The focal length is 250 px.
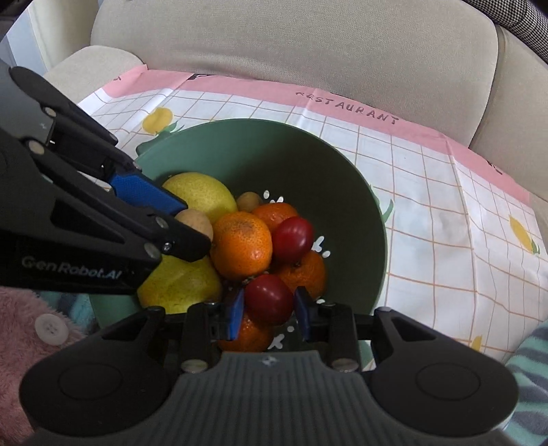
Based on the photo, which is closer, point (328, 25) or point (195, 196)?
point (195, 196)

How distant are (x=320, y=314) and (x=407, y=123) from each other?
37.4 cm

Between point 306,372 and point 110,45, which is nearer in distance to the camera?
point 306,372

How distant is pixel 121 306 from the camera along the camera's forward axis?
151mm

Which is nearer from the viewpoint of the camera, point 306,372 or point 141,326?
point 306,372

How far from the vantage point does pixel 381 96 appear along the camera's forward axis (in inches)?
14.97

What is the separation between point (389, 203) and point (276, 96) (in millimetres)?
238

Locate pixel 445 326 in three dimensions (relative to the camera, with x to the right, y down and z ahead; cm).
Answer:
(15.3, 8.3, 17.6)

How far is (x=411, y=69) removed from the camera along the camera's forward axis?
0.330 metres

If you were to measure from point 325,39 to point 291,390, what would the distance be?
0.479m

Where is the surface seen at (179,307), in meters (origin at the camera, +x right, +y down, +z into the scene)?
(-0.057, 0.048, 0.151)

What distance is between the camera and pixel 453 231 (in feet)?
0.752

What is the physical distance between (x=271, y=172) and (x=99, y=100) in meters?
0.433

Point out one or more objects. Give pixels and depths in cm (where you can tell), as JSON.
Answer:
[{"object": "red plum", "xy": [269, 298], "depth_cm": 13.7}, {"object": "button", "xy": [51, 329]}, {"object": "green colander bowl", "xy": [260, 151], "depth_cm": 21.0}]

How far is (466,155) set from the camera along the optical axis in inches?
12.72

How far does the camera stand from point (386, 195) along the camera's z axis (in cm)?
25.6

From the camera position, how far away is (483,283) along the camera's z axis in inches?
7.79

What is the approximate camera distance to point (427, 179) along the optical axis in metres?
0.276
